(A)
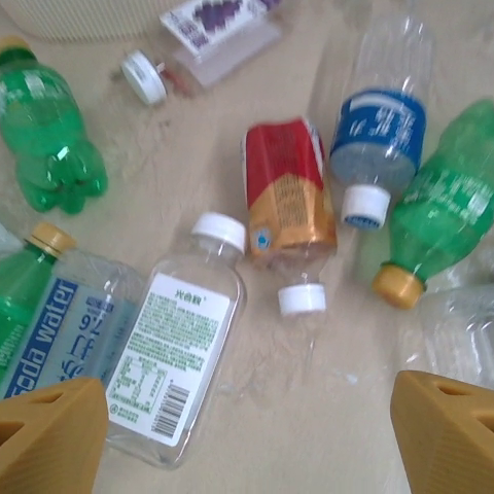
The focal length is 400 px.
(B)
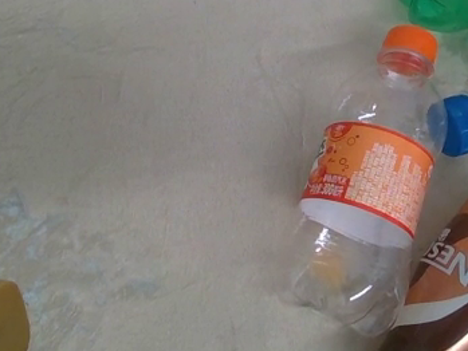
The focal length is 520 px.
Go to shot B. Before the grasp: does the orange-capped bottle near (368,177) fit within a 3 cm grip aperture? Nope
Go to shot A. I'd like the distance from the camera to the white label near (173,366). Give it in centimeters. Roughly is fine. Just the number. 24
